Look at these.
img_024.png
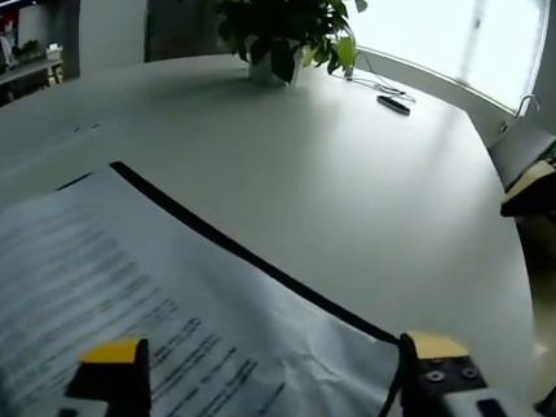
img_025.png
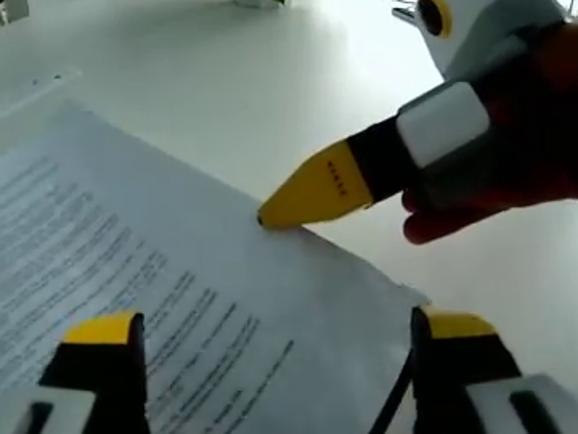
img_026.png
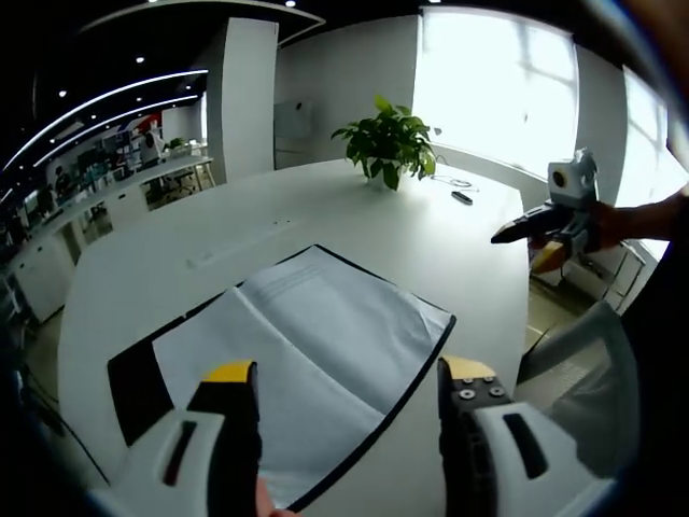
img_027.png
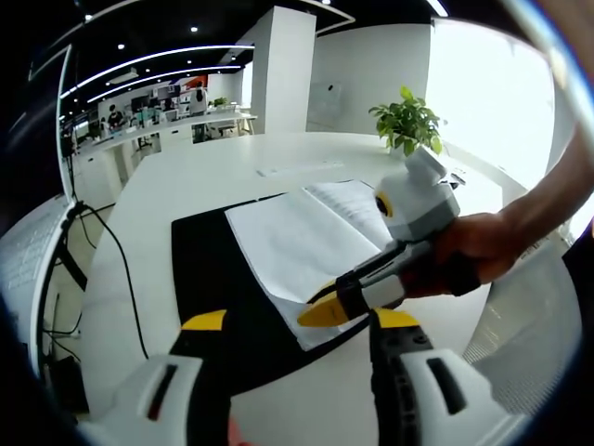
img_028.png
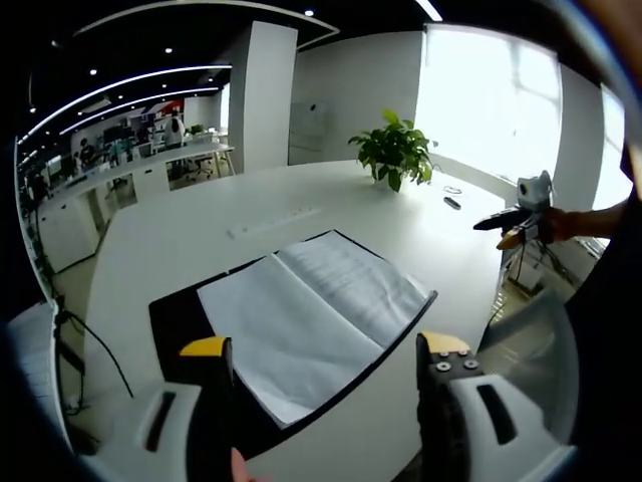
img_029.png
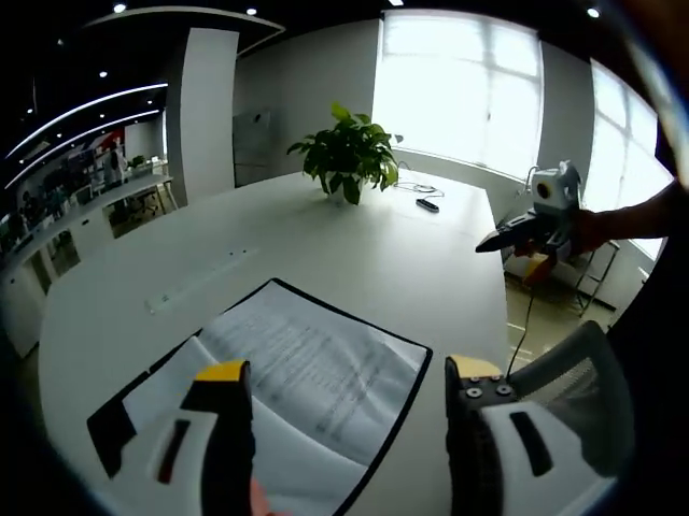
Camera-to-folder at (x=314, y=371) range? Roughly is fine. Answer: 0.26 m
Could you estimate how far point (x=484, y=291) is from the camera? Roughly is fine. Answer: 0.42 m
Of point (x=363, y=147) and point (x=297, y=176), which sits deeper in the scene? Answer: point (x=297, y=176)
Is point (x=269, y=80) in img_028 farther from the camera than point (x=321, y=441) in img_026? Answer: yes
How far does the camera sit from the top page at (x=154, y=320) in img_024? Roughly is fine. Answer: 0.13 m
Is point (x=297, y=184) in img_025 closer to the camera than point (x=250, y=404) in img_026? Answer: no
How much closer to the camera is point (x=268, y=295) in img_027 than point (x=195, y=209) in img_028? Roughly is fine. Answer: 0.42 m
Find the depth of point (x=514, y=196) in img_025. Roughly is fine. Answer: 0.12 m
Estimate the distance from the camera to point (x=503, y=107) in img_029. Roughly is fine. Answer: 1.44 m
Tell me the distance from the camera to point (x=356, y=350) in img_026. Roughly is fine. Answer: 0.26 m
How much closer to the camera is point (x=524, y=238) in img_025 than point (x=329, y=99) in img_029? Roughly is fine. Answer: 1.98 m
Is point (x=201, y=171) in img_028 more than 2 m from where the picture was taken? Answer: yes
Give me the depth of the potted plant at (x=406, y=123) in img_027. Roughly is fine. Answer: 0.71 m
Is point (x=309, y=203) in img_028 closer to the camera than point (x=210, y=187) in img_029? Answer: yes
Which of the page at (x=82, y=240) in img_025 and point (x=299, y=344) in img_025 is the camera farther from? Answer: the page at (x=82, y=240) in img_025
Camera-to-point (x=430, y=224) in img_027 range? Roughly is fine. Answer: 0.14 m
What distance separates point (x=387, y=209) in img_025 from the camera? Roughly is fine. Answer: 0.22 m
